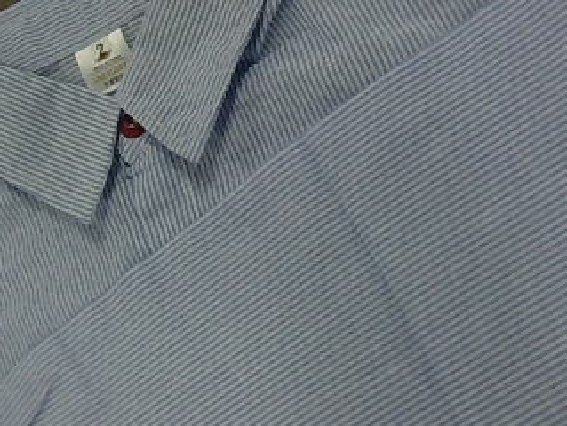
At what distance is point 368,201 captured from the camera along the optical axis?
316mm

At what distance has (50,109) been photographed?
36.4cm

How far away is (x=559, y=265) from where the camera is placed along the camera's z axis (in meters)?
0.292

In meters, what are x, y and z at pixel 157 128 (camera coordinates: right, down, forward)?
(-0.052, -0.035, 0.337)

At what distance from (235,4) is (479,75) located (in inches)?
3.99

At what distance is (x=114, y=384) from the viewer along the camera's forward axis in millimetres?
349

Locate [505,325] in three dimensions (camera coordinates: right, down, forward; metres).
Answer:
(0.078, 0.039, 0.295)

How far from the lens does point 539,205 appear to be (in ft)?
0.967

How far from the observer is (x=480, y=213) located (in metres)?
0.301

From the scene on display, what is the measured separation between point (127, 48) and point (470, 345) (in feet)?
0.622

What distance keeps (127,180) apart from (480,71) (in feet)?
0.505

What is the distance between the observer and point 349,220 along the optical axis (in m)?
0.318

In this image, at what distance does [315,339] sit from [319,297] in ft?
0.053

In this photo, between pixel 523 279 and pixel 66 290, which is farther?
pixel 66 290

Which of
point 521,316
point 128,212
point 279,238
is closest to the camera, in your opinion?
point 521,316

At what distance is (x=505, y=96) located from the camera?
0.301 metres

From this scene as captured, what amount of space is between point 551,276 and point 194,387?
5.67 inches

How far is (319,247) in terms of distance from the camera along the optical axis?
1.051 ft

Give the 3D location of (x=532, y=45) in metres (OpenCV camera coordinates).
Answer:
(0.090, -0.061, 0.298)

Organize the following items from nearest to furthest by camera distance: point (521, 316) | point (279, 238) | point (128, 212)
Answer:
point (521, 316)
point (279, 238)
point (128, 212)

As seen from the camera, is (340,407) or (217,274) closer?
(340,407)

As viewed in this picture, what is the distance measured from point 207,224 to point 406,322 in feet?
0.295

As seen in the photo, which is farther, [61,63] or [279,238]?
[61,63]
